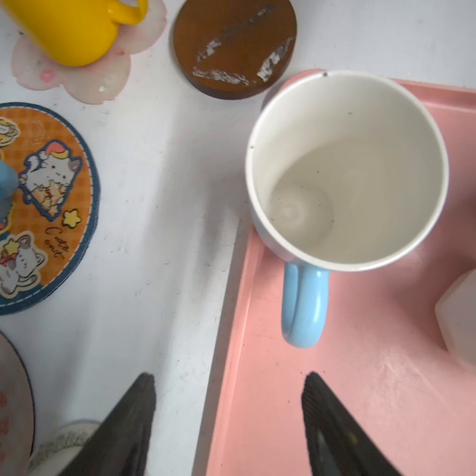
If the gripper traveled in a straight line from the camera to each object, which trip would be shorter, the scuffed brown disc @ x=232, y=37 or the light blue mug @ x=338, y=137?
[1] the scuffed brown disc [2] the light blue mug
[2] the light blue mug
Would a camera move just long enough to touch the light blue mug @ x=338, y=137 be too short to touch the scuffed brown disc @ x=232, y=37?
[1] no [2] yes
[2] yes
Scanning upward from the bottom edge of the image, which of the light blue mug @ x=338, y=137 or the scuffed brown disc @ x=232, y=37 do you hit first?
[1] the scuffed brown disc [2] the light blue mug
[2] the light blue mug
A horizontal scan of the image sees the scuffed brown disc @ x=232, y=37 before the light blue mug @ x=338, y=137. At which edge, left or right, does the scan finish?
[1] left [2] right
[2] right
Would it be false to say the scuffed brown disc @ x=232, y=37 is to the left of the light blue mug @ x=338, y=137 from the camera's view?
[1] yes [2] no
[2] no
